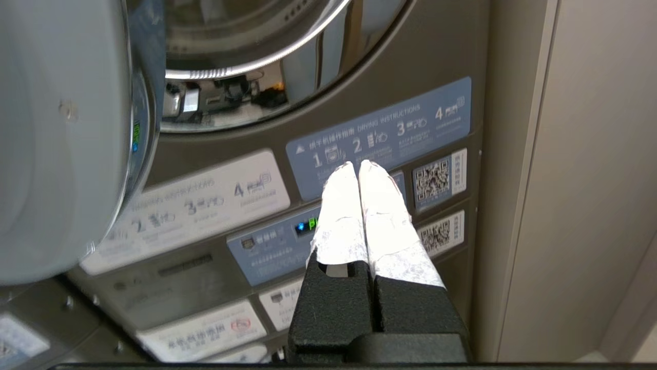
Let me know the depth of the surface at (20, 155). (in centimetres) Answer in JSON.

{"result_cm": 16.0}

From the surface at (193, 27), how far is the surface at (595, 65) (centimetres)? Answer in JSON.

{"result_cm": 57.7}

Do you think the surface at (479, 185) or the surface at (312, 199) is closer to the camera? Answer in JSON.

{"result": "surface at (312, 199)"}

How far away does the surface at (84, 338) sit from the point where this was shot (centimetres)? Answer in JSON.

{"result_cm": 52.9}

